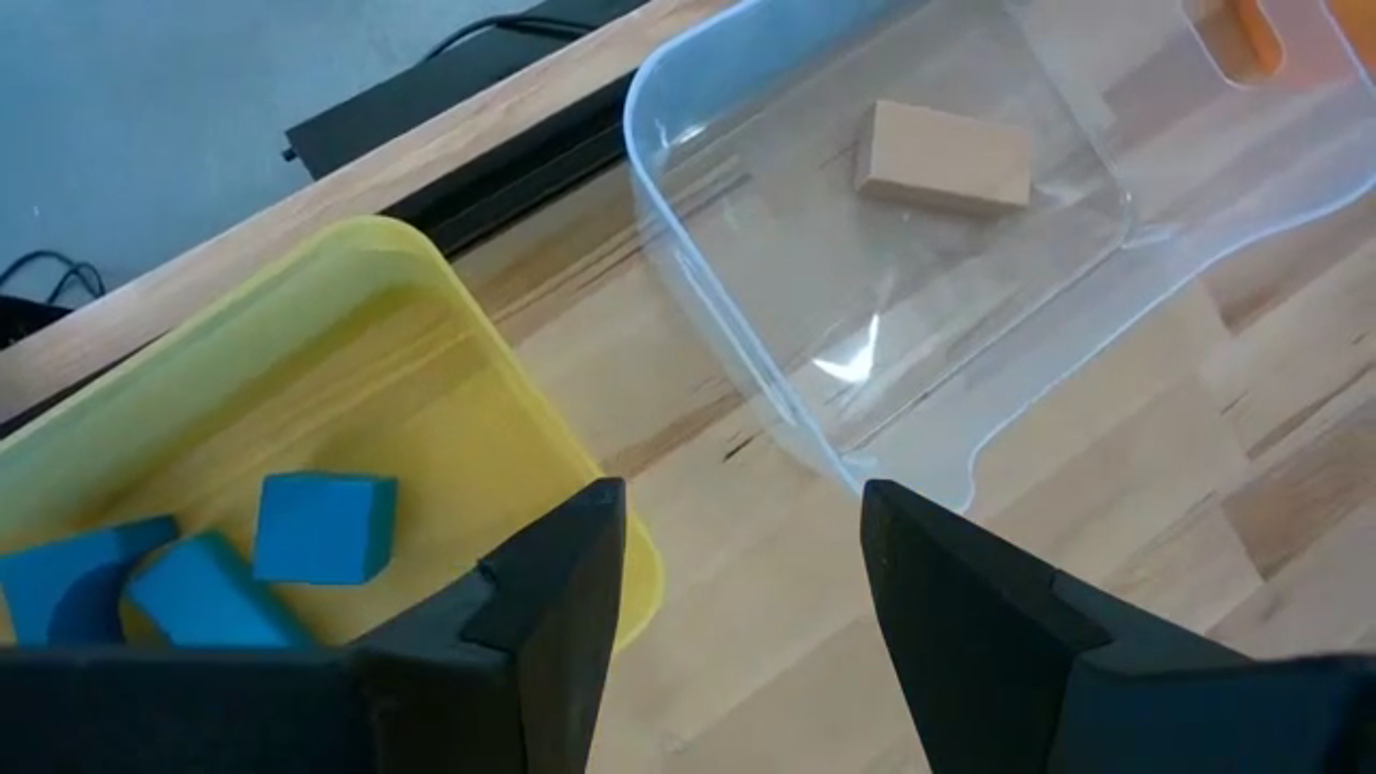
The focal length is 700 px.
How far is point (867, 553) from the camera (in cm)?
10.5
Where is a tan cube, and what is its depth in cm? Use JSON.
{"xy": [938, 160], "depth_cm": 24.2}
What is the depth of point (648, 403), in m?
0.243
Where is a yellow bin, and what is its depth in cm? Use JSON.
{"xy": [340, 373], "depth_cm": 22.6}
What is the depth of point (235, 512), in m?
0.221
